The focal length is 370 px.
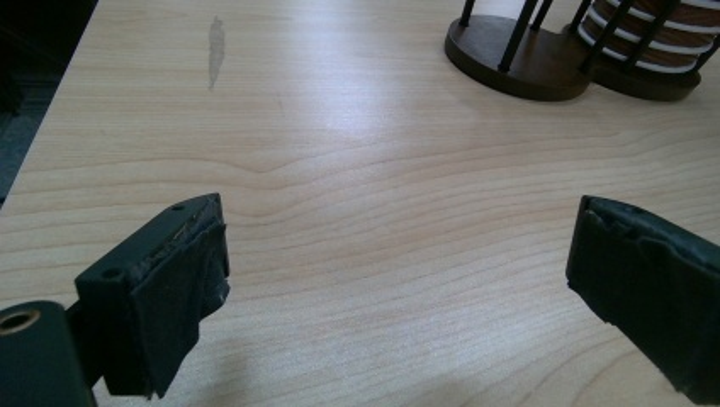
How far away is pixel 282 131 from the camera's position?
0.601 feet

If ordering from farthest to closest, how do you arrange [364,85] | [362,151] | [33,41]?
[33,41]
[364,85]
[362,151]

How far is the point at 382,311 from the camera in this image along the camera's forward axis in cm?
12.6

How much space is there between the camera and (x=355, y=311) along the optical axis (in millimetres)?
125

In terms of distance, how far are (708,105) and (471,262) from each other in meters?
0.273

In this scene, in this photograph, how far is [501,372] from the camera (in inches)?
4.62

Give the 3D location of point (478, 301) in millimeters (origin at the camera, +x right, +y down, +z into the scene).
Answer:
(43, 36, 134)

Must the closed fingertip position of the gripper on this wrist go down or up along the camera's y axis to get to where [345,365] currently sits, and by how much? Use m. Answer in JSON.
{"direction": "down", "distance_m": 0.042}

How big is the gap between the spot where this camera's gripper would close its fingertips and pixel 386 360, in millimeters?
42

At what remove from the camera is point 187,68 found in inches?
8.25

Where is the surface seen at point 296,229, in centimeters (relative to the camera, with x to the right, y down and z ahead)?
(-2.5, 1.0, 14.4)

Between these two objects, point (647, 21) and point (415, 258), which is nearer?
point (415, 258)

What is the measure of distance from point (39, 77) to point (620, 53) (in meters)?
1.408

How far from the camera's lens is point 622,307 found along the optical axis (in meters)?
0.077

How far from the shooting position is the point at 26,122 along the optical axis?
3.273ft

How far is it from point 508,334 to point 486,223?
0.166ft

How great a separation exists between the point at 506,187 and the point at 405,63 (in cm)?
12.0

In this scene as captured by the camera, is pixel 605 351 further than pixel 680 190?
No

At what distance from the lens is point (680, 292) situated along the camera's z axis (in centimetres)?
6.5

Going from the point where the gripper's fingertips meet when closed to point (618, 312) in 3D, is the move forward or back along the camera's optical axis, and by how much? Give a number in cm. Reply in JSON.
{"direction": "back", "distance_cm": 3.5}

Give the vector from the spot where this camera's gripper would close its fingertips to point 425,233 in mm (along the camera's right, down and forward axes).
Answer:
(17, 5, 39)

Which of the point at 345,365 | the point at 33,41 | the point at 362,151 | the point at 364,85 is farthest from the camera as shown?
the point at 33,41

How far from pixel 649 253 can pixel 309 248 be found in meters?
0.102

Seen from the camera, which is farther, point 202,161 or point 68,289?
point 202,161

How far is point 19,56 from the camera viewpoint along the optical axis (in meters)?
1.018

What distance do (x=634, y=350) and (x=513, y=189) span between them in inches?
3.16

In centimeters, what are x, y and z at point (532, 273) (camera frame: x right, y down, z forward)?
(6.8, 2.8, 14.6)
